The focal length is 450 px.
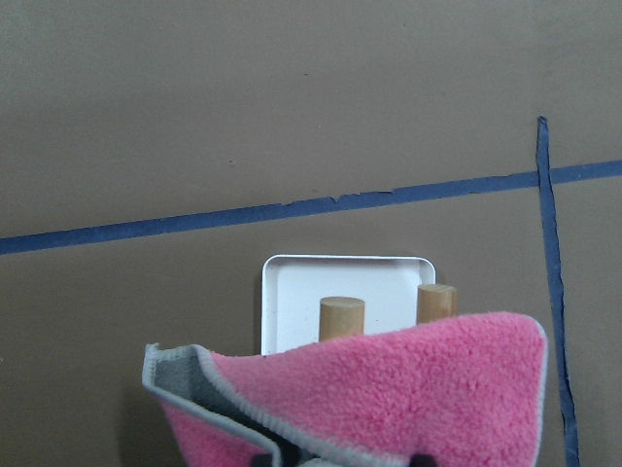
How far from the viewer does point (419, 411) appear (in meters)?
0.147

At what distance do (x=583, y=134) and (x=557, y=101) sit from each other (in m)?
0.027

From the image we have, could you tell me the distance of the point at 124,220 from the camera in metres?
0.280

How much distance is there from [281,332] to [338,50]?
18.0cm

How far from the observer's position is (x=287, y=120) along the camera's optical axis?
0.922 feet

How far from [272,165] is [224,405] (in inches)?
6.04

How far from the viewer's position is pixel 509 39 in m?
0.283

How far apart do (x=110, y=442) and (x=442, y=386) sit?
0.768 ft

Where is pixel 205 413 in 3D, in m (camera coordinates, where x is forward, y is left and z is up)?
(0.170, 0.040, -0.067)

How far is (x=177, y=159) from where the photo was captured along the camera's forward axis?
0.280m

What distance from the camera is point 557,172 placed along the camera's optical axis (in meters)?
0.288

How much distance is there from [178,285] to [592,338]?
0.269m

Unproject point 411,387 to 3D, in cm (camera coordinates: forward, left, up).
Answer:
(14.7, -3.3, -4.9)

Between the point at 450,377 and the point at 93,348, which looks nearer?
the point at 450,377

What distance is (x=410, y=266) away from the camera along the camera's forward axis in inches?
11.27

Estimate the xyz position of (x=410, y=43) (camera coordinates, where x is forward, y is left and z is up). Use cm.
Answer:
(28.2, -6.2, 12.0)

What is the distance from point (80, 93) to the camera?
0.906ft

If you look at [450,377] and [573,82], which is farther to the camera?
[573,82]

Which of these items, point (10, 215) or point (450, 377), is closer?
point (450, 377)

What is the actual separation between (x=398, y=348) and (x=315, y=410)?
1.41 inches

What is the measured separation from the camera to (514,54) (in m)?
0.284
